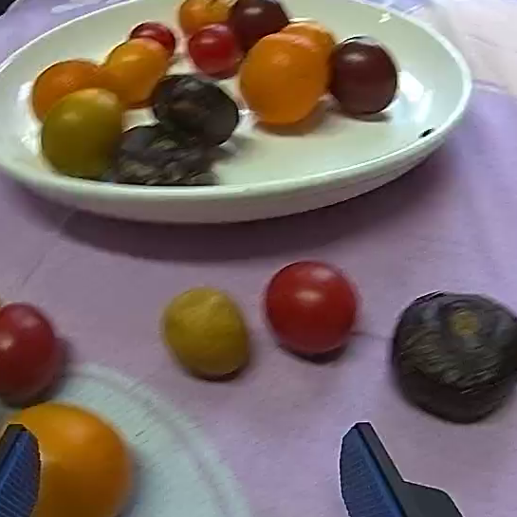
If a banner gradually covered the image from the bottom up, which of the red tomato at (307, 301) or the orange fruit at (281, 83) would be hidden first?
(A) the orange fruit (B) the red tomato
(B) the red tomato
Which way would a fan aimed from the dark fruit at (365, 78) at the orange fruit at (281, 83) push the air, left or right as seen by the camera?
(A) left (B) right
(A) left
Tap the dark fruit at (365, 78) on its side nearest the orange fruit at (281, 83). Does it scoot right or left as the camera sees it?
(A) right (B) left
(A) right
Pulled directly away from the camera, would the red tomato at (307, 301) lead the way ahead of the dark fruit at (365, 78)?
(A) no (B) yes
(A) no
